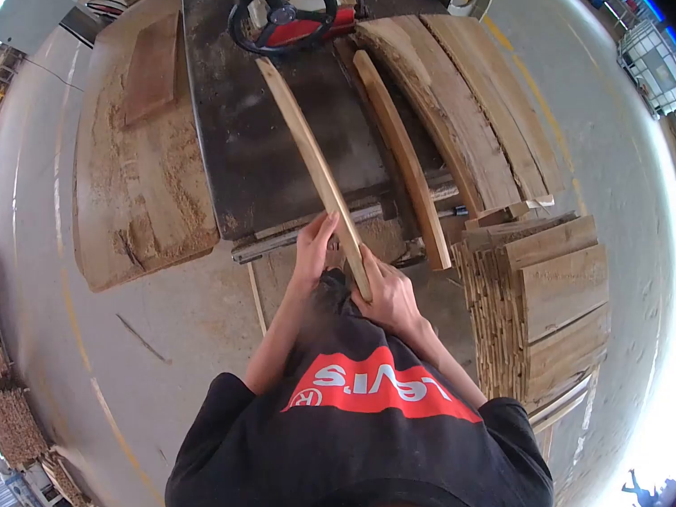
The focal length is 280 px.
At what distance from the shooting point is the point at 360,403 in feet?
0.761

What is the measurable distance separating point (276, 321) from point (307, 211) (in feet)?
0.908

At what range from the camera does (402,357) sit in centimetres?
35.7

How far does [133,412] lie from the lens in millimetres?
1398

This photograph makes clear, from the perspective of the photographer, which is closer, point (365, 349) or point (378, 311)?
point (365, 349)

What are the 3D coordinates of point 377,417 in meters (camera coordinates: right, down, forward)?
(0.039, 0.145, 0.214)

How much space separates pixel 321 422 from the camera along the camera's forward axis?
0.691 ft

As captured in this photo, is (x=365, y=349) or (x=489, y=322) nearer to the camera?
(x=365, y=349)

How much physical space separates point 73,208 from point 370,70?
3.454 feet

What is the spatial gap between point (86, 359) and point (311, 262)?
7.434 ft

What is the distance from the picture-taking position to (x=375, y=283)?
42.2 centimetres

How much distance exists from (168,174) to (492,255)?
106.8 centimetres

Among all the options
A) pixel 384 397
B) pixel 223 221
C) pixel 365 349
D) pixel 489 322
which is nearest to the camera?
pixel 384 397

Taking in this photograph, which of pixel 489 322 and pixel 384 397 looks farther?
pixel 489 322

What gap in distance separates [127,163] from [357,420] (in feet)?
2.845

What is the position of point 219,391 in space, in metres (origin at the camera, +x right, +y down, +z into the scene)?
(-0.153, 0.181, 0.306)

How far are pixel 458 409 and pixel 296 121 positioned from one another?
19.59 inches

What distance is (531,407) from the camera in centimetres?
77.5

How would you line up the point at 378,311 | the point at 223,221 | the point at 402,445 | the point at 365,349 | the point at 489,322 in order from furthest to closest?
1. the point at 489,322
2. the point at 223,221
3. the point at 378,311
4. the point at 365,349
5. the point at 402,445

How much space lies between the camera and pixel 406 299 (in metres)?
0.423

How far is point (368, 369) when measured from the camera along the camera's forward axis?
300mm

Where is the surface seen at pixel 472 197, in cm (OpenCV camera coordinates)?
(27.2, -11.3, 50.0)

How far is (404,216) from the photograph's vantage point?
595 mm
